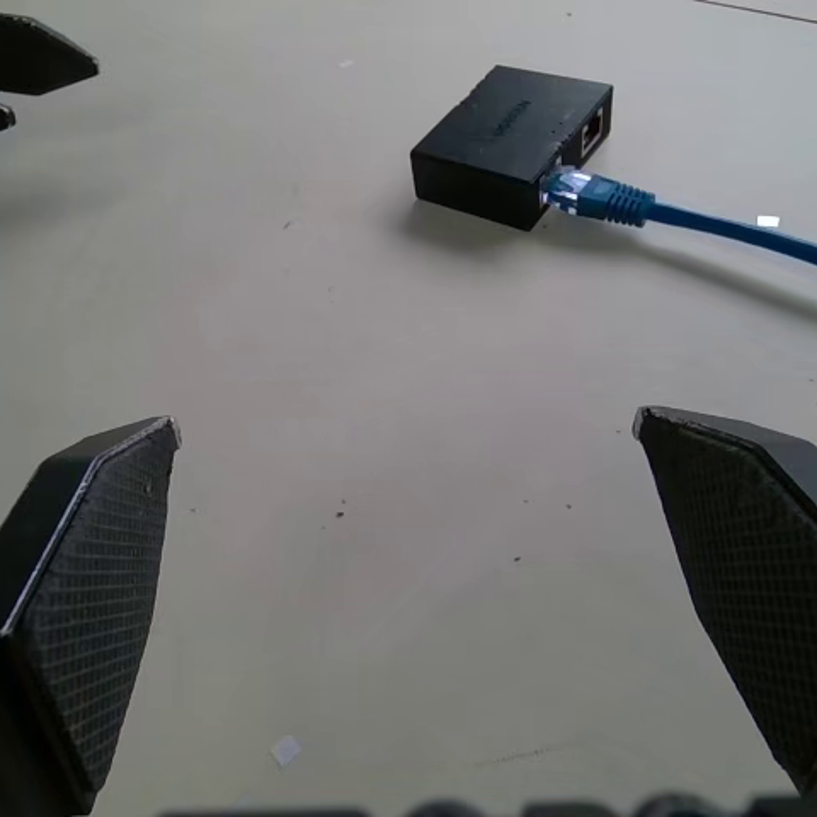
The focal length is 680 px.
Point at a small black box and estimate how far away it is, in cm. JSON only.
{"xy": [525, 123], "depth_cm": 22.7}
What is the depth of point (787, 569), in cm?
6.8
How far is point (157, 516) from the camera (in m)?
0.091
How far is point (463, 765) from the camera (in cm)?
12.6
